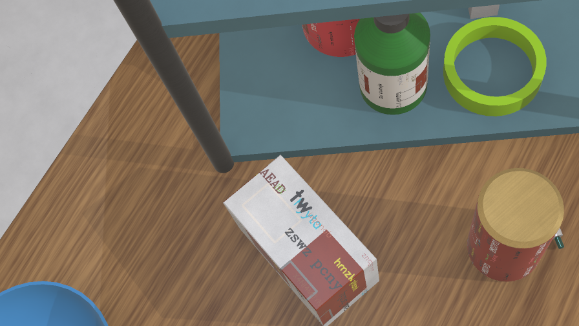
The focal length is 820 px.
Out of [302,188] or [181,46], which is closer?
[302,188]

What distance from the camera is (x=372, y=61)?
0.710 metres

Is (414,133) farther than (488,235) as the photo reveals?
Yes

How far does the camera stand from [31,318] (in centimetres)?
77.6

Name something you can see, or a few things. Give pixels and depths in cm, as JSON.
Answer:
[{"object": "box", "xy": [304, 240], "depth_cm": 69.5}, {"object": "bottle", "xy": [393, 61], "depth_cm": 70.4}, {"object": "can", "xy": [514, 224], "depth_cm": 63.5}]

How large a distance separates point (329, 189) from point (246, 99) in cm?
12.4

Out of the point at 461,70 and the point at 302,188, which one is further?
the point at 461,70

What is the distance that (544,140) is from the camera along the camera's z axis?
0.785 metres

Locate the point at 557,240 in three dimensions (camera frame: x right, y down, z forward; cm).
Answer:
(24.2, 7.0, 74.0)

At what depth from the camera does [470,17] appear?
82.0 cm

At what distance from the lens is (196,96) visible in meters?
0.672

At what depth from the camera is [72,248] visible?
2.650 ft

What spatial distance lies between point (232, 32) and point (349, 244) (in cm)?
28.3

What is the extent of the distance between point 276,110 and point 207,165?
8.9 cm

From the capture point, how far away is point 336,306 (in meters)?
0.710

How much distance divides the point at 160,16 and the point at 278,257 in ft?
0.755

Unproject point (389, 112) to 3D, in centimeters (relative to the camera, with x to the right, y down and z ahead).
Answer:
(9.7, -4.9, 79.1)

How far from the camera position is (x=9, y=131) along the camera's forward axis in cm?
158.8
